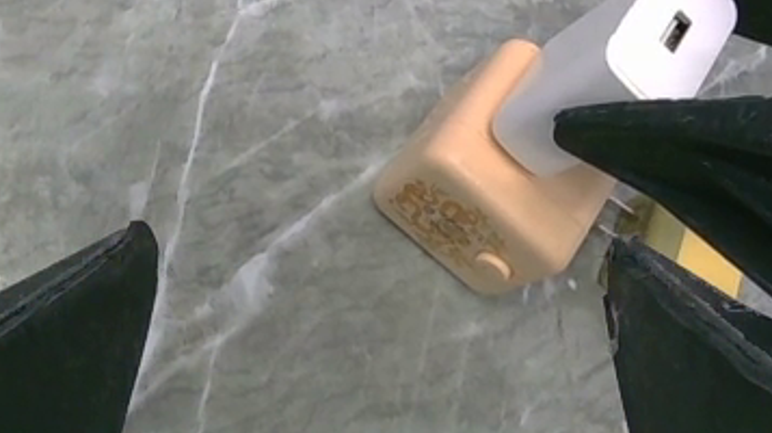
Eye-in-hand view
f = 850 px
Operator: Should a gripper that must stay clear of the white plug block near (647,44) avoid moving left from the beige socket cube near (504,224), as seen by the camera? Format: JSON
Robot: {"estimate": "no"}
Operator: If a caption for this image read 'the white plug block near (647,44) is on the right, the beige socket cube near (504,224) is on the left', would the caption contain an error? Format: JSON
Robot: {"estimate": "no"}
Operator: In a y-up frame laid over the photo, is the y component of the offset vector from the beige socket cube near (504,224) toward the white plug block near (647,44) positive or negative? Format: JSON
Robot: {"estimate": "positive"}
